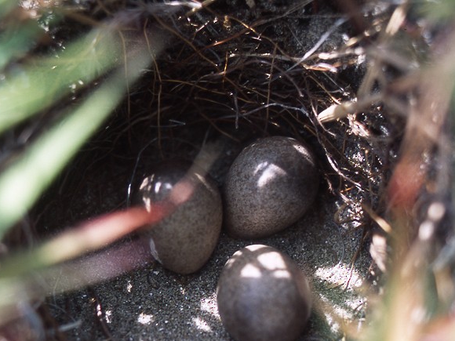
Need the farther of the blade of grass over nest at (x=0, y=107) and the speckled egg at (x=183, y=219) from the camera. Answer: the speckled egg
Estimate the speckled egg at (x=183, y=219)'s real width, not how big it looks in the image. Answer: 15 mm
